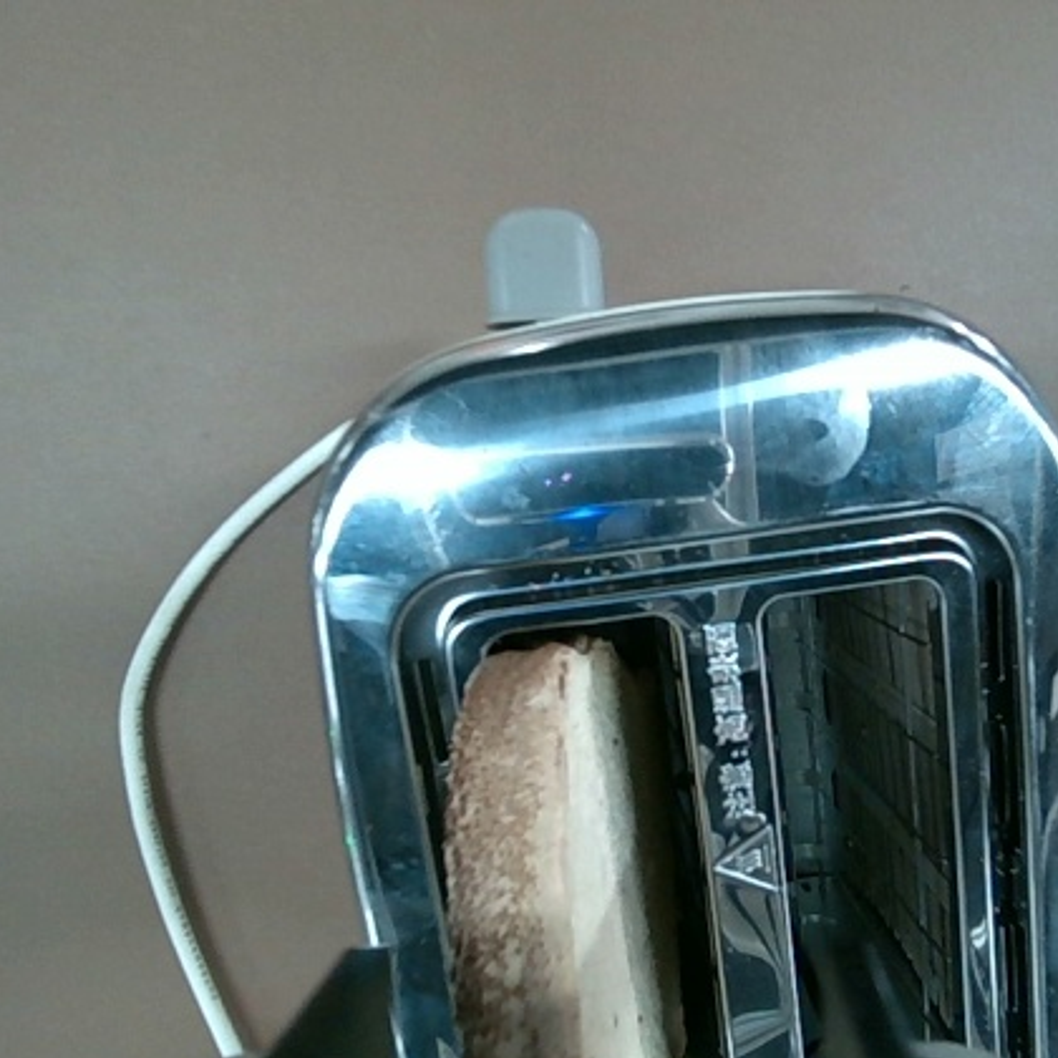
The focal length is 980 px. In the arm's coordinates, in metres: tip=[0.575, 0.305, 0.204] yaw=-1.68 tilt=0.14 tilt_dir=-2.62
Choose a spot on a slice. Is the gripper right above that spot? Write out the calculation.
Slice: at (555, 845)
Going straight down, the gripper lands at: (611, 984)
Error right in the image ≈ -0.007 m
Error up in the image ≈ 0.029 m
Image right, in the arm's axes = (cos(yaw), sin(yaw)) = (cos(-1.68), sin(-1.68)) = (-0.109, -0.994)
Image up, in the arm's axes = (-sin(yaw), cos(yaw)) = (0.994, -0.109)
Move = error right × image right + error up × image up = -0.007 × (-0.109, -0.994) + 0.029 × (0.994, -0.109) = (0.030, 0.004) m
Goal = tip + move = (0.575, 0.305) + (0.030, 0.004) = (0.605, 0.309) m
Distance to move = √(0.030² + 0.004²) = 0.030 m
Lined up (within 0.02 m)? 0.030 ≥ 0.02, so no
